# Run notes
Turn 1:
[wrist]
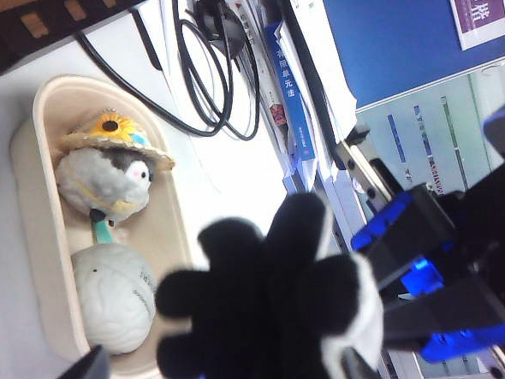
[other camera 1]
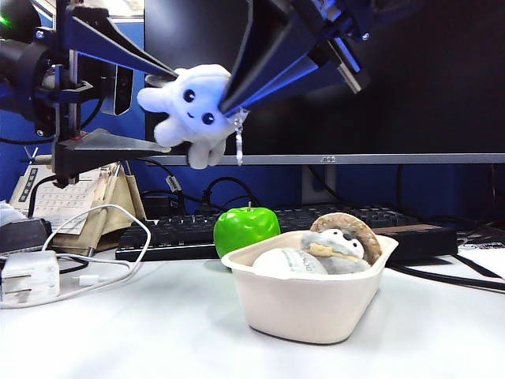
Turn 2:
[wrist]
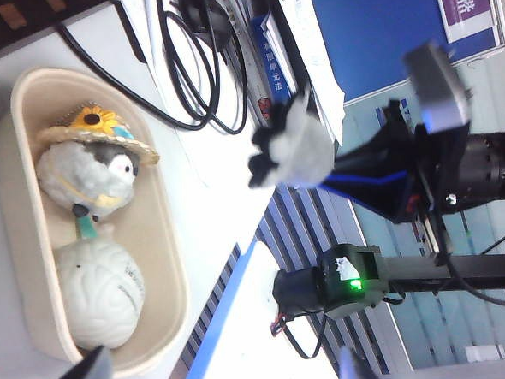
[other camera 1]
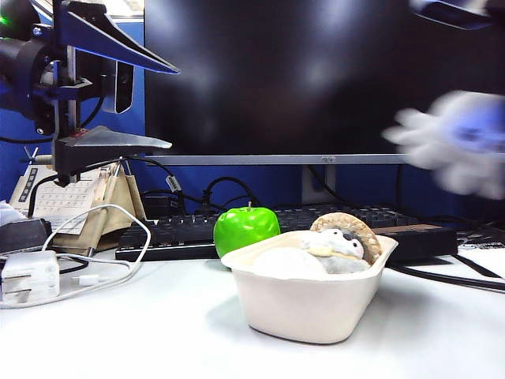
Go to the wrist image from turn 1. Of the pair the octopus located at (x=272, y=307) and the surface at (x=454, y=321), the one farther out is the surface at (x=454, y=321).
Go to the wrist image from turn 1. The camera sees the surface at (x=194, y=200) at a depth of 16 inches.
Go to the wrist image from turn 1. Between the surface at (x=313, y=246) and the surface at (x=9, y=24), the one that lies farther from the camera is the surface at (x=9, y=24).
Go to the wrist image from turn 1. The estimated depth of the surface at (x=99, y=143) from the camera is 10 inches.
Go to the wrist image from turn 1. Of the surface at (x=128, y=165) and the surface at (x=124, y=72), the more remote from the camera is the surface at (x=124, y=72).
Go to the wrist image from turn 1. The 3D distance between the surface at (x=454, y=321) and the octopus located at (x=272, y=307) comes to 4 inches.
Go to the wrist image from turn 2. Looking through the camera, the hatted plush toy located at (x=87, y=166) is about 9 inches away.
